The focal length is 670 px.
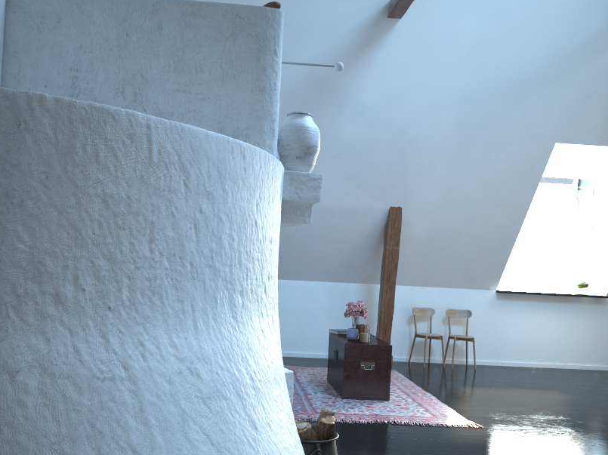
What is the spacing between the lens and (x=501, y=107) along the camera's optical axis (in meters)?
6.97

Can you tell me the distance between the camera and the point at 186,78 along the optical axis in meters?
2.91

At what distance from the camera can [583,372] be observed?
839 cm

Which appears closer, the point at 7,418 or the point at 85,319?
the point at 7,418

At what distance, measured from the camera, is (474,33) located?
6.47m

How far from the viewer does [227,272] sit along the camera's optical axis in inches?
86.2

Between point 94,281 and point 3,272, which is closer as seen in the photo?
point 3,272

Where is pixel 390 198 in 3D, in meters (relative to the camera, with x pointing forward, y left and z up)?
(7.61, -0.97, 0.32)

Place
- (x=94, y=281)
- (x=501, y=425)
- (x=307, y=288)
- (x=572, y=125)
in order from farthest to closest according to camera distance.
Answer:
1. (x=307, y=288)
2. (x=572, y=125)
3. (x=501, y=425)
4. (x=94, y=281)

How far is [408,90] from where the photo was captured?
6.80 m

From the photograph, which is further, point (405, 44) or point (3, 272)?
point (405, 44)

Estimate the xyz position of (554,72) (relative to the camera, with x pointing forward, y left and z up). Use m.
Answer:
(6.77, -2.46, 1.52)

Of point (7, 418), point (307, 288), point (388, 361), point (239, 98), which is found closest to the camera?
point (7, 418)

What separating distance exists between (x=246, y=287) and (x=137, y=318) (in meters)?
0.53

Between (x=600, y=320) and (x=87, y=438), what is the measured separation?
27.4 ft

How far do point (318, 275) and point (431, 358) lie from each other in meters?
1.78

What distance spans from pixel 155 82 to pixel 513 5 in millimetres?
4516

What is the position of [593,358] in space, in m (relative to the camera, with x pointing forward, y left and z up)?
(8.69, -3.69, -1.67)

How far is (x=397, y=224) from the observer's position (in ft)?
25.3

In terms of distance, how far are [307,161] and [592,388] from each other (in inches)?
217

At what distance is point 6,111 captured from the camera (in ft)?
5.38

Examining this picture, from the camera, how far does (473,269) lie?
834cm

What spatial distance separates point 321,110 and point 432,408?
3.11 meters
